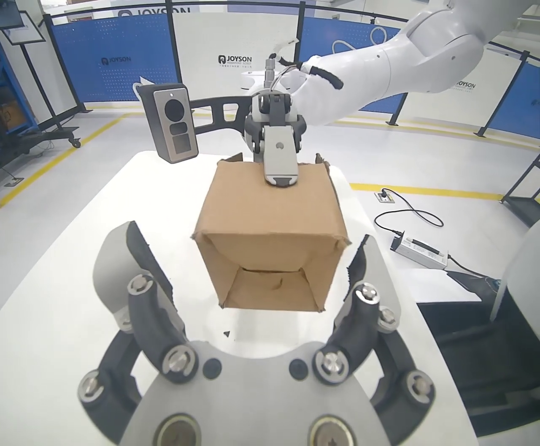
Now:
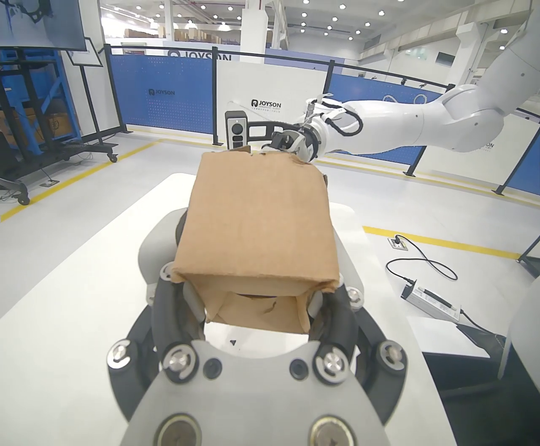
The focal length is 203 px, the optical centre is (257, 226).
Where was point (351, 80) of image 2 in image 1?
[325, 24]
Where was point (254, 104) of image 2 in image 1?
[221, 60]
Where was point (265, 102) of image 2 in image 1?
[234, 57]
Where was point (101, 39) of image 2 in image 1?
[38, 10]
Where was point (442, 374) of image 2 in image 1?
[436, 320]
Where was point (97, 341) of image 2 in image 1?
[79, 356]
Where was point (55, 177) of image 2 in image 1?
[18, 174]
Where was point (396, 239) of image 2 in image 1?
[383, 193]
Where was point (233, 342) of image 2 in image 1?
[226, 333]
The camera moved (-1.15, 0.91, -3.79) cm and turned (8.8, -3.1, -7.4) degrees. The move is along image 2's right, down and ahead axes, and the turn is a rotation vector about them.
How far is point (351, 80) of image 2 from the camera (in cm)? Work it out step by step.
Same point in image 1: (325, 24)
Lens distortion: too large to triangulate
Depth by eye ~ 233.6 cm
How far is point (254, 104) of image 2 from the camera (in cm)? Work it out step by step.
Same point in image 1: (221, 60)
Lens distortion: too large to triangulate
Depth by eye ~ 265.6 cm
